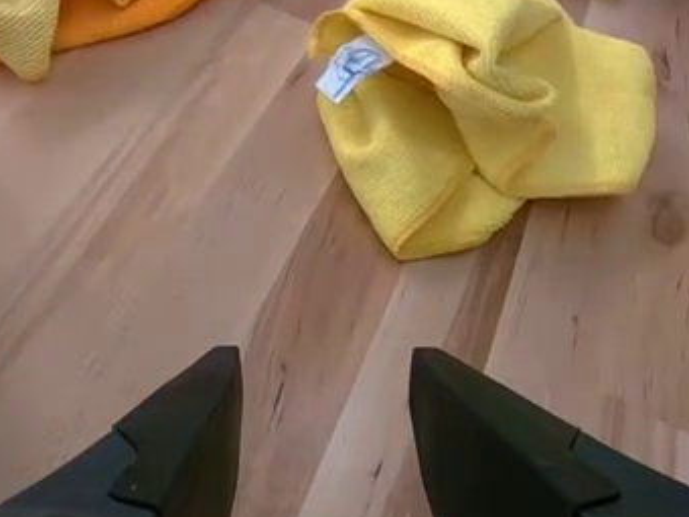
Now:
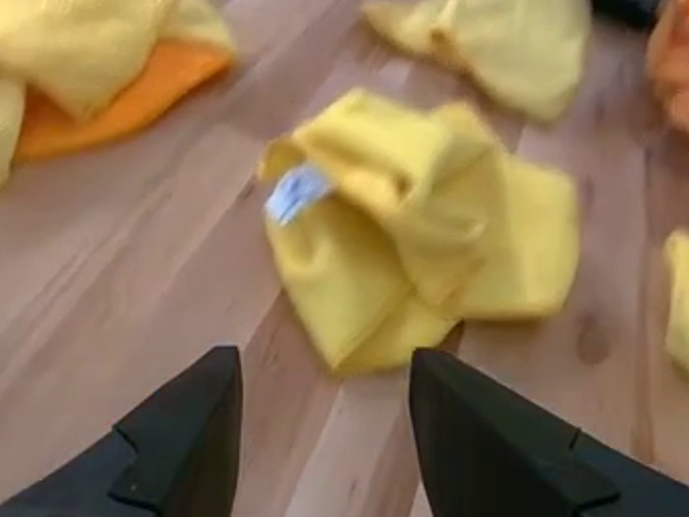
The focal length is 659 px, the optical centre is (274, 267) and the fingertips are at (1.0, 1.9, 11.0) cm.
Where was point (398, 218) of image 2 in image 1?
[461, 89]
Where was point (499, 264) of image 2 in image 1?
[568, 140]
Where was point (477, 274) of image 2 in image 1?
[545, 150]
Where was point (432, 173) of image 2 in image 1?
[499, 38]
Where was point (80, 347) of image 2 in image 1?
[131, 236]
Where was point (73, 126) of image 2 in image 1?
[113, 9]
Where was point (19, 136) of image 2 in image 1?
[57, 21]
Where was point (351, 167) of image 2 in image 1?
[409, 37]
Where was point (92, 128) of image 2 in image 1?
[132, 12]
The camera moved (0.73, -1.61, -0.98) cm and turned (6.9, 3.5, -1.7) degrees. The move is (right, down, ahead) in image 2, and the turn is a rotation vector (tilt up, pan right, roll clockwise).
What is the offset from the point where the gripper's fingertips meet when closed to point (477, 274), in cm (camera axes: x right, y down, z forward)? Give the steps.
In image 1: (545, 150)
Lens distortion: small
Without the rotation = (545, 150) rotated by (-6.9, -3.5, 1.7) degrees = (498, 239)
Disparity in y = 239 - 274 = -35 px
Pixels from centre = 239 - 267 = -28 px
Depth = (focal length · move down - pixels from centre · move ahead) / disparity = (659 · (-1.61) - (-28) · (-0.98)) / (-35) = (-1060.99 - 27.44) / (-35) = -1088.43 / (-35) = 31.1 cm
Right of the camera = (x - centre x) · depth / focal length = (477 - 274) · 31.1 / 659 = 9.6 cm
Down from the camera = (y - centre y) · depth / focal length = (274 - 267) · 31.1 / 659 = 0.3 cm
Offset = (right, down, depth) - fingertips = (9.6, 0.3, 31.1) - (1.0, 1.9, 11.0) = (8.6, -1.6, 20.1) cm
Between the fingers? no
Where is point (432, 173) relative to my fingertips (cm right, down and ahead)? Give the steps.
In image 1: (499, 38)
Lens distortion: small
Without the rotation = (499, 38) rotated by (-6.9, -3.5, 1.7) degrees = (454, 133)
Disparity in y = 133 - 173 = -40 px
Pixels from centre = 133 - 267 = -134 px
Depth = (focal length · move down - pixels from centre · move ahead) / disparity = (659 · (-1.61) - (-134) · (-0.98)) / (-40) = (-1060.99 - 131.32) / (-40) = -1192.31 / (-40) = 29.8 cm
Right of the camera = (x - centre x) · depth / focal length = (432 - 274) · 29.8 / 659 = 7.1 cm
Down from the camera = (y - centre y) · depth / focal length = (173 - 267) · 29.8 / 659 = -4.3 cm
Offset = (right, down, depth) - fingertips = (7.1, -4.3, 29.8) - (1.0, 1.9, 11.0) = (6.1, -6.2, 18.8) cm
Between the fingers? no
